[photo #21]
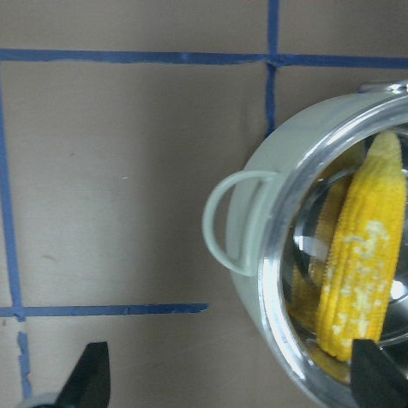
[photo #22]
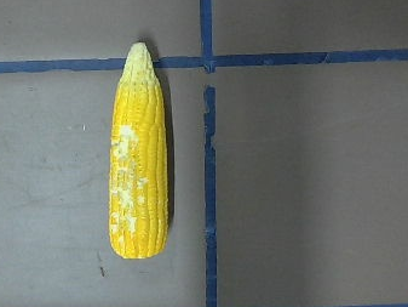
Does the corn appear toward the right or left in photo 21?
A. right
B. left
A
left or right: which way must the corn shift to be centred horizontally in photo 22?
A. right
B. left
A
